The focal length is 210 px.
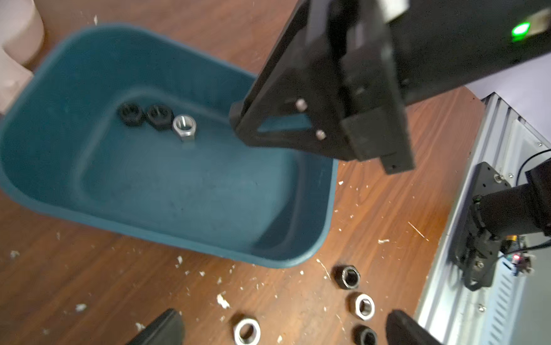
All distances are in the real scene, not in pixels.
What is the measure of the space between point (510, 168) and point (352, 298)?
1.410ft

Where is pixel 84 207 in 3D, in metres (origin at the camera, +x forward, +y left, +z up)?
(0.195, 0.174, -0.031)

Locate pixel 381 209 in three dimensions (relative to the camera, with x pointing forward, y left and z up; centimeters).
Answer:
(28.6, -14.7, -4.9)

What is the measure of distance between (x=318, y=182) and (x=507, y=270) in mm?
350

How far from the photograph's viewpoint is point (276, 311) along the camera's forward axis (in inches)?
8.05

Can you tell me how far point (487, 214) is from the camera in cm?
29.9

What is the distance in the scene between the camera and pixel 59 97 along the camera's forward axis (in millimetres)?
184

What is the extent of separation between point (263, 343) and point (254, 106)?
7.86 inches

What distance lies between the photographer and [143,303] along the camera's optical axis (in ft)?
0.594

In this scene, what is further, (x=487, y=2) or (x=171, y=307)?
(x=171, y=307)

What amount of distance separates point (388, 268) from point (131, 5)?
465 millimetres

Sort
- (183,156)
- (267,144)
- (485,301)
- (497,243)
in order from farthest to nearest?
(497,243) > (485,301) > (183,156) > (267,144)

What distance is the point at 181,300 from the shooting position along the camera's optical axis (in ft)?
0.619

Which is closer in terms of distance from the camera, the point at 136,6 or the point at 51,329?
the point at 51,329

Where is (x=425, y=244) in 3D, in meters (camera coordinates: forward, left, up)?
(0.284, -0.212, -0.095)

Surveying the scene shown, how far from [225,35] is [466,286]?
475 millimetres

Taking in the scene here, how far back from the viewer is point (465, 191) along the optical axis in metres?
0.343

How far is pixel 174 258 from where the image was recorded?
201 millimetres

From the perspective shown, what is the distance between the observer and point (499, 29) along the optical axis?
7.4cm

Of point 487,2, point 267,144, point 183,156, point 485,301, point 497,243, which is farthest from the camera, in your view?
point 497,243

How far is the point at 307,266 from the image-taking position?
0.230 meters

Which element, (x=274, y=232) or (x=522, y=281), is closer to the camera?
(x=274, y=232)

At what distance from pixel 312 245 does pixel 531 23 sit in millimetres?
154
